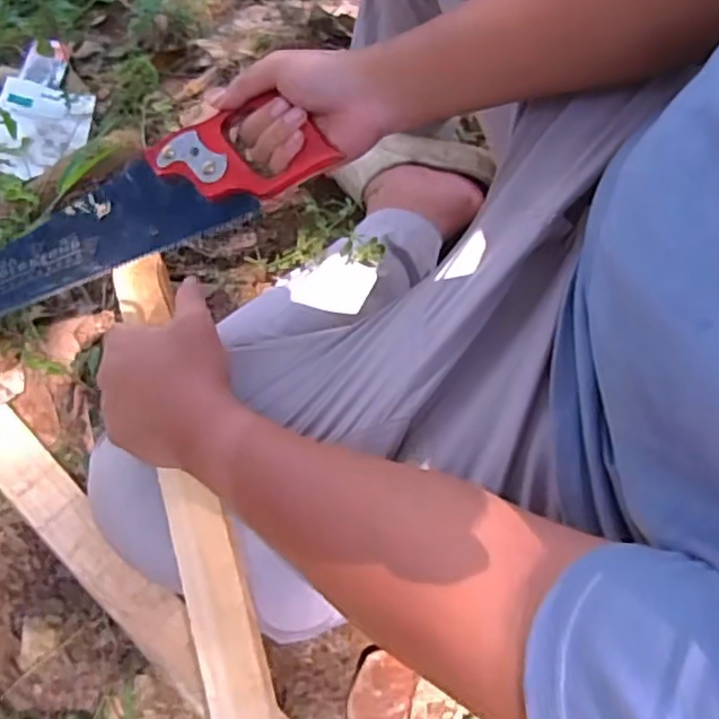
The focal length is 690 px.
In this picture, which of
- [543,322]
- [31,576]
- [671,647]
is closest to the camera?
[671,647]

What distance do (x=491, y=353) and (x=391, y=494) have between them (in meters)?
0.14

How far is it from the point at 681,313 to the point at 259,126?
0.33m

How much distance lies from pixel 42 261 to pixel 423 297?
1.060 ft

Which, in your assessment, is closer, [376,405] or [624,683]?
[624,683]

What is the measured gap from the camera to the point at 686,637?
0.897 ft

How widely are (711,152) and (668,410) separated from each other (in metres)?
0.12

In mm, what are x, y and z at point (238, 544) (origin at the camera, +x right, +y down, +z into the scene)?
(-87, 124, 516)

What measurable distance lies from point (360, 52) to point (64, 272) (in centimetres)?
30.2

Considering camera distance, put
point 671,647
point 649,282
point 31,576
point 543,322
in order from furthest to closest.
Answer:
point 31,576 > point 543,322 > point 649,282 > point 671,647

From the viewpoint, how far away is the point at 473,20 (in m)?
0.43

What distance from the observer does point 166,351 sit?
48.6 centimetres

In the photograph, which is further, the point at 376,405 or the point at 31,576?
the point at 31,576

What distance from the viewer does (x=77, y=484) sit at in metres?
0.65

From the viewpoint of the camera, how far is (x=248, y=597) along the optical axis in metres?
0.51

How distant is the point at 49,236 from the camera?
0.57m

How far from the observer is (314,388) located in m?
0.52

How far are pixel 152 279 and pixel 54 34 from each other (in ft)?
2.45

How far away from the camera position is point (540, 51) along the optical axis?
42.5cm

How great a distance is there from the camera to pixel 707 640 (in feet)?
0.88

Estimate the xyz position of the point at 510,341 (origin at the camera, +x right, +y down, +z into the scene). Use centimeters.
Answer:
(10.2, -1.7, 48.8)

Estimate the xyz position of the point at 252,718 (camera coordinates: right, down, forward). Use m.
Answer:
(-0.072, 0.224, 0.496)

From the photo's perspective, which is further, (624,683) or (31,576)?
(31,576)
